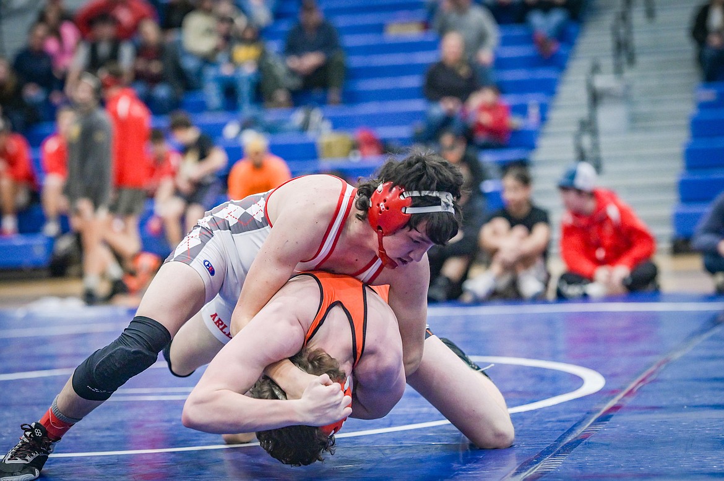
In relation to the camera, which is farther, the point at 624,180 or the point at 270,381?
the point at 624,180

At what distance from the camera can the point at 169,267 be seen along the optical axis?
339 centimetres

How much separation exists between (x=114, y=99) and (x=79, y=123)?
2.06ft

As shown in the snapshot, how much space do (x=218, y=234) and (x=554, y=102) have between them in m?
8.05

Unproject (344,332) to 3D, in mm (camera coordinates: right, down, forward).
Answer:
(-52, 285, 2963)

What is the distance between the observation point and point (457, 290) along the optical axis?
7480 mm

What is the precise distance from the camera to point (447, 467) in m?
3.08

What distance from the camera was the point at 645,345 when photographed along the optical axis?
16.5 feet

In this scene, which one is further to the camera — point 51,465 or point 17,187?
point 17,187

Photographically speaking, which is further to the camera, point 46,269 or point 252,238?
point 46,269

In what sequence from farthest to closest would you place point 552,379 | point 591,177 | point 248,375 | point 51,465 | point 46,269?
point 46,269, point 591,177, point 552,379, point 51,465, point 248,375

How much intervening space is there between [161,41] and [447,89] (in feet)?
13.5

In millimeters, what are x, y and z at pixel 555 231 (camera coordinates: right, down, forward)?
(1920, -89, 9555)

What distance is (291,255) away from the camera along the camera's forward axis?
305 centimetres

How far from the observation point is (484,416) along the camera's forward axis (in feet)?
10.9

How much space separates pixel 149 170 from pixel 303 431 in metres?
7.76

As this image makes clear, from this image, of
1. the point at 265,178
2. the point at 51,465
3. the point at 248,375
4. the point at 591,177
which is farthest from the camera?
the point at 265,178

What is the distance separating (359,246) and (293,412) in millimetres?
722

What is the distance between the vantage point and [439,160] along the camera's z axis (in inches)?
120

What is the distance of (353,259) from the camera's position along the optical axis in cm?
322

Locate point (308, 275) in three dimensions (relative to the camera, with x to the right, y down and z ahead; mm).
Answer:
(-177, 115, 3176)

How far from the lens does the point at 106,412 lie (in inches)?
166

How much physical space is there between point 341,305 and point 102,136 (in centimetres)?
587
